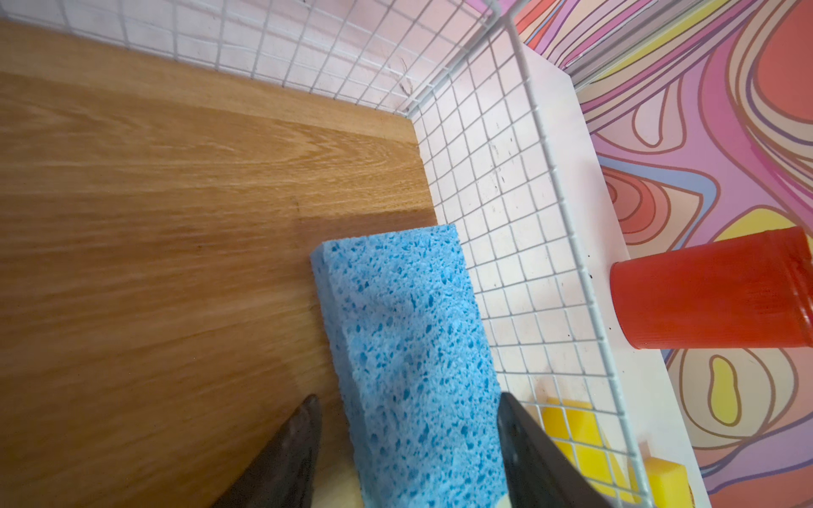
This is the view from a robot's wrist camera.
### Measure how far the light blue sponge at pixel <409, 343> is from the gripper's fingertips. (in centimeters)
2.6 cm

